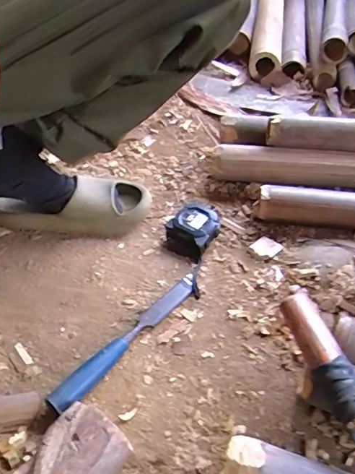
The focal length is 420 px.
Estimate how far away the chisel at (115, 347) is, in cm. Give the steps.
Opposite edges: (52, 408), (194, 277)
True size ≈ 22.9 cm
Size in pixels = √((194 − 52)² + (408 − 277)²) = 193 px
Distance from the camera = focal length × true size / size in pixels = 420 × 22.9 / 193 = 49.8 cm
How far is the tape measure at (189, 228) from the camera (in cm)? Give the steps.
Opposite edges: (209, 205), (174, 253)
True size ≈ 8.7 cm
Size in pixels = √((209 − 174)² + (253 − 205)²) = 59 px
Distance from the camera = focal length × true size / size in pixels = 420 × 8.7 / 59 = 61.9 cm
